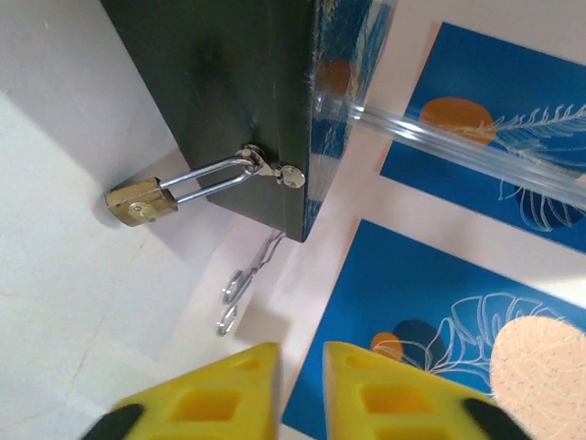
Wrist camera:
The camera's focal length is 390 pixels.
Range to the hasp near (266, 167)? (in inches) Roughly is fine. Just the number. 8
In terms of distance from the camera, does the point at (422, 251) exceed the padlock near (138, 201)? Yes.
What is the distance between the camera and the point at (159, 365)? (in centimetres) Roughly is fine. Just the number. 35
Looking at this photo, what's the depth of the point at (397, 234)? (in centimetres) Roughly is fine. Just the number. 80
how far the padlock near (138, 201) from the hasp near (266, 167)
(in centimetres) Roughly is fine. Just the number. 6
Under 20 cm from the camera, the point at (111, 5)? Yes.
